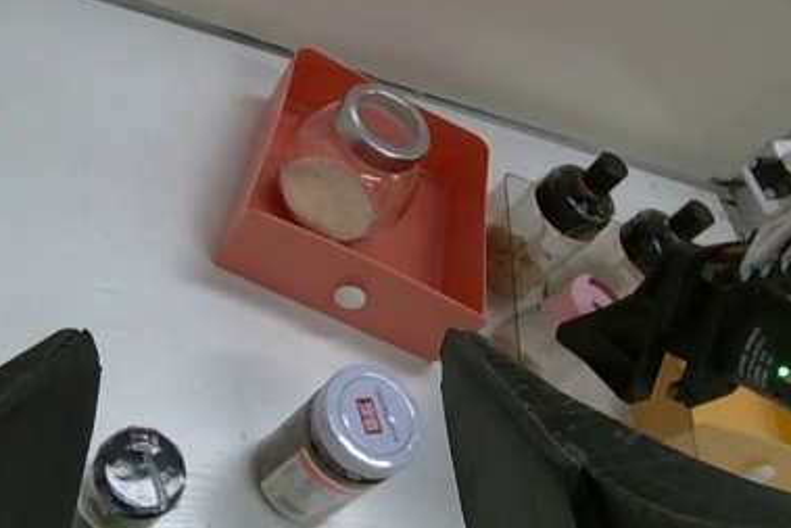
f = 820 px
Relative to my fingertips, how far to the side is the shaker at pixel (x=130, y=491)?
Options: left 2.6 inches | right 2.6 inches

left 2.6 inches

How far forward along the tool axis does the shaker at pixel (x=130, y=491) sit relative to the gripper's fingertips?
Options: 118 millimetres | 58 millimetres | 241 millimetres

58 millimetres

